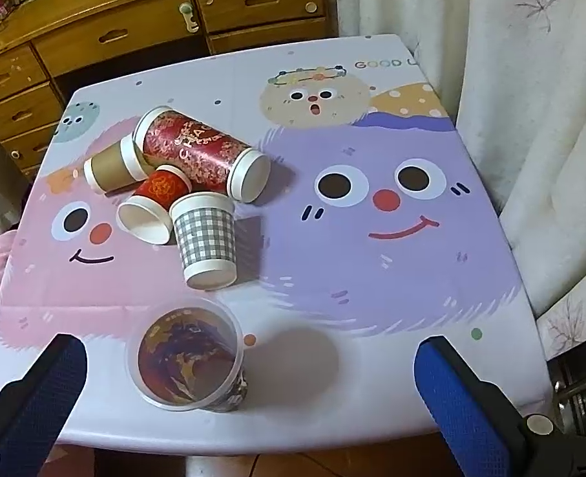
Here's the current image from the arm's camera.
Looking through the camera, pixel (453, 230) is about 45.8 centimetres away.
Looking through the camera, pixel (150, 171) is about 51.4 centimetres away.
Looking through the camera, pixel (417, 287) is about 42.2 centimetres away.
